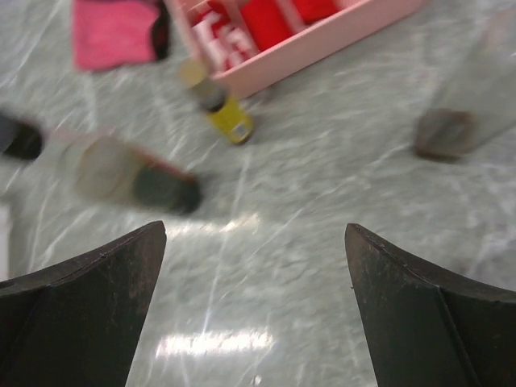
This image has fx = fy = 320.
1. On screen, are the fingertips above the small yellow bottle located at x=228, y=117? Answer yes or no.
no
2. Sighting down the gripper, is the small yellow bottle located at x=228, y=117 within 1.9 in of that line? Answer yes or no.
no
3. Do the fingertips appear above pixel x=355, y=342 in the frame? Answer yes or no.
yes
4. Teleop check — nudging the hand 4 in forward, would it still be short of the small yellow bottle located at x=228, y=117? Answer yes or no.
yes
